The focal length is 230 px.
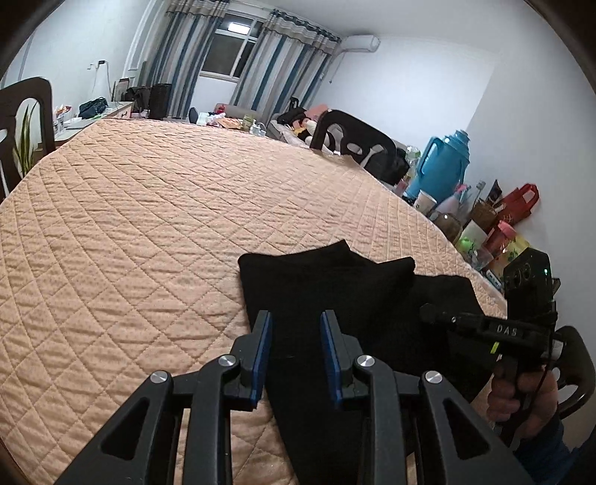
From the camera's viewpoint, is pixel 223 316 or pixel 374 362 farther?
pixel 223 316

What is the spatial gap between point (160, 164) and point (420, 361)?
0.424 meters

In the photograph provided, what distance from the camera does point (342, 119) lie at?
2.262 feet

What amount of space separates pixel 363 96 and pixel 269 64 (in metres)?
1.759

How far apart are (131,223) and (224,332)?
0.491ft

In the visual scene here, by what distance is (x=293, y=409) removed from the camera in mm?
123

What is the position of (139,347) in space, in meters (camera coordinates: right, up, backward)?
(-0.101, -0.059, -0.116)

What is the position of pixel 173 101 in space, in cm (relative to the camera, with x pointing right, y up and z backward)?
(-199.7, 257.1, -273.9)

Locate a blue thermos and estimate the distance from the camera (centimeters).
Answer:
(443, 164), 64.0 centimeters

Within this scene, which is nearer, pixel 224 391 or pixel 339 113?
pixel 224 391

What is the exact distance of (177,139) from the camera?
38.9cm

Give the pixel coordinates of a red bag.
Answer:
[522, 202]

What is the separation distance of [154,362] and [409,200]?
0.835 m

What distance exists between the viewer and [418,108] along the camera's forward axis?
197.2cm

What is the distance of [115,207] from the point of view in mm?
191

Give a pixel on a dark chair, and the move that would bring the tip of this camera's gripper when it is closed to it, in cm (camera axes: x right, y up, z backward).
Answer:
[354,142], offset (22.8, 47.0, -63.7)

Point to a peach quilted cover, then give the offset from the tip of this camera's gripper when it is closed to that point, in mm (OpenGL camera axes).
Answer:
[149,224], offset (-146, 68, -67)

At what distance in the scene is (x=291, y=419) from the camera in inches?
4.64

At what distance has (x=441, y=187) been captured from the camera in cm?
66.6

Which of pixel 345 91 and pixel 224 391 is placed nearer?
pixel 224 391

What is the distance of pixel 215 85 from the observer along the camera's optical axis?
2882 millimetres
